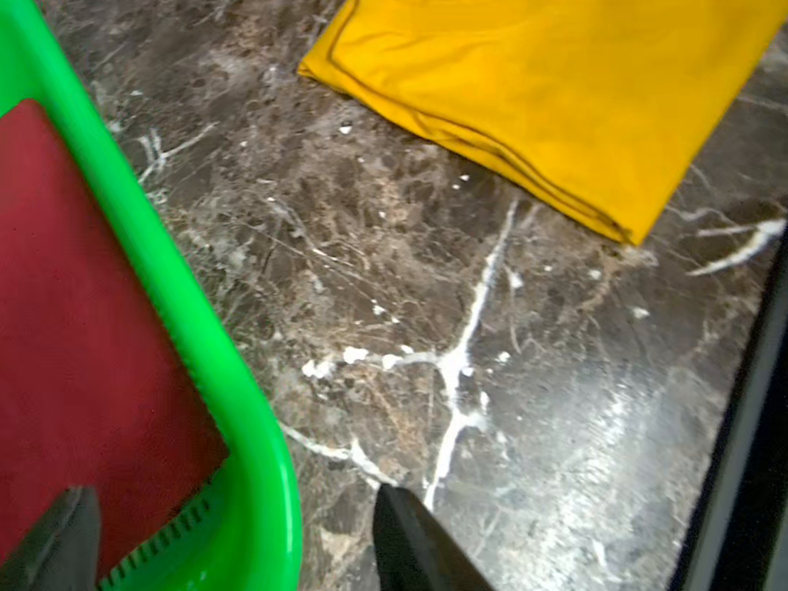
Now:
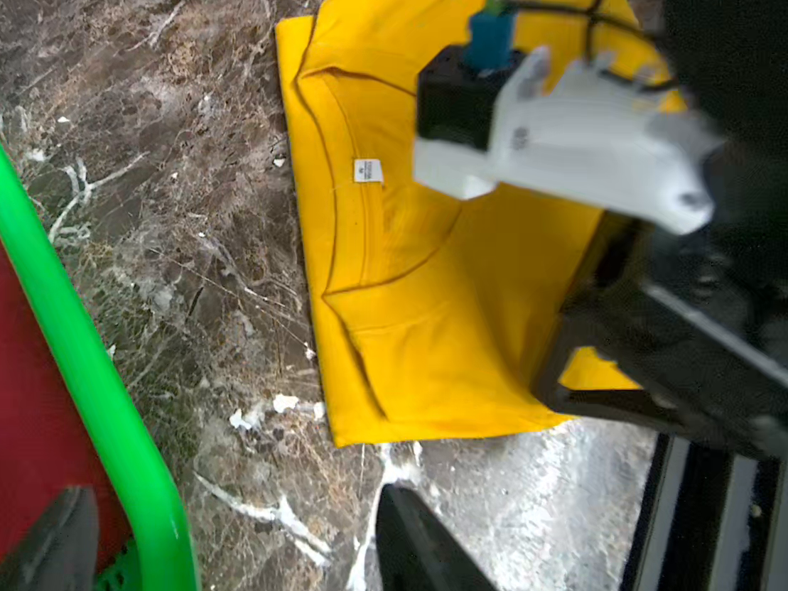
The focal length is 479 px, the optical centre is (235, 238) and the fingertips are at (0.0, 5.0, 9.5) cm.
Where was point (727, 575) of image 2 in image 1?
out of view
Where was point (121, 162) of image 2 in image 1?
[192, 132]
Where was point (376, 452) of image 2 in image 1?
[443, 401]
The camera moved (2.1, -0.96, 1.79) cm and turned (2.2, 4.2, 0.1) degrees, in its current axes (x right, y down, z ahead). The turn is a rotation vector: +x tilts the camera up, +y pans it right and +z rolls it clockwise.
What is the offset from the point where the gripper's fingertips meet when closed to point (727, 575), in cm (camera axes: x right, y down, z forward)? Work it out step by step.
Match in image 1: out of view, so can't triangulate
Depth by eye ≈ 20.6 cm
Right of the camera ≈ 21.3 cm
Down from the camera ≈ 13.7 cm
From the fingertips = (right, down, depth) - fingertips = (21.3, 13.7, 20.6) - (0.0, 5.0, 9.5) = (21.3, 8.7, 11.1) cm
If I closed now, would that point be between the fingertips? no
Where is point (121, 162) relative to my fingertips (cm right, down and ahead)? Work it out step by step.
Match in image 1: (192, 132)
Lens distortion: small
Without the rotation = (192, 132) rotated by (-2.2, -4.2, -0.1) degrees = (157, 150)
Parallax in x = 157 - 121 = 36 px
Pixels from centre = 157 - 235 = -78 px
Depth = (focal length × move right - pixels from centre × move ahead) / parallax = (479 × 2.1 - (-78) × 1.79) / 36 = (1005.9 - (-139.62)) / 36 = 1145.52 / 36 = 31.8 cm
Right of the camera ≈ -7.6 cm
Down from the camera ≈ -4.7 cm
From the fingertips = (right, down, depth) - fingertips = (-7.6, -4.7, 31.8) - (0.0, 5.0, 9.5) = (-7.6, -9.7, 22.3) cm
If I closed now, would that point be between the fingertips? no
